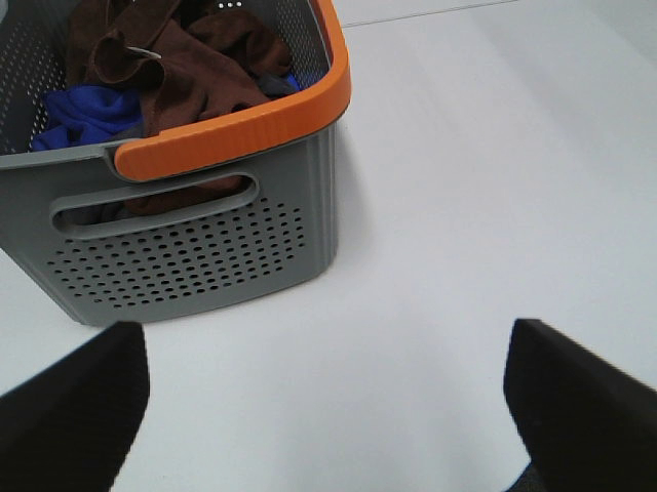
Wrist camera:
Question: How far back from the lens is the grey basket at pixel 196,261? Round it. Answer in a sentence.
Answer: From the viewpoint of this photo, the grey basket at pixel 196,261 is 36 cm away.

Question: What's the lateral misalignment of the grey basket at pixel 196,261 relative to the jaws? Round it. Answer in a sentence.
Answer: The arm's lateral step to align the jaws with the grey basket at pixel 196,261 is 9 cm left.

